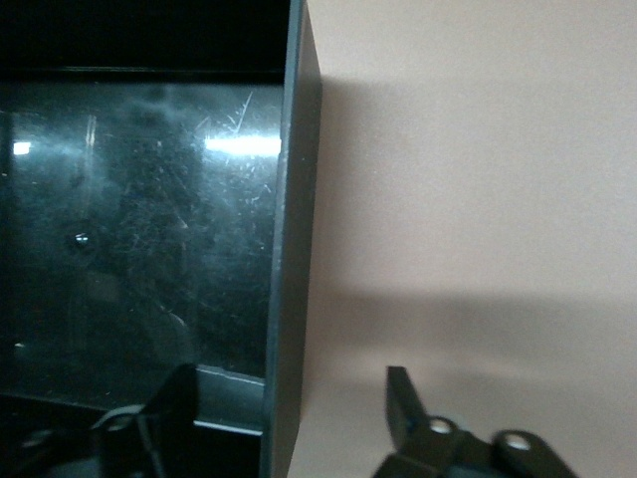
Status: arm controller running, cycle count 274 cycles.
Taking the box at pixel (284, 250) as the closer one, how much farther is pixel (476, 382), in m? 0.086 m
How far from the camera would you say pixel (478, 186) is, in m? 0.214 m
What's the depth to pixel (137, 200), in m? 0.242 m
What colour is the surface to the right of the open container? Pale pinkish beige
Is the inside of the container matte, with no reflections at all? No, it's shiny and reflects bright light.
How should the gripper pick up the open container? Grip it by the upright side wall, with one finger on each side of it.
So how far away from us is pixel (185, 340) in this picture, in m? 0.240 m
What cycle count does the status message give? 274 cycles
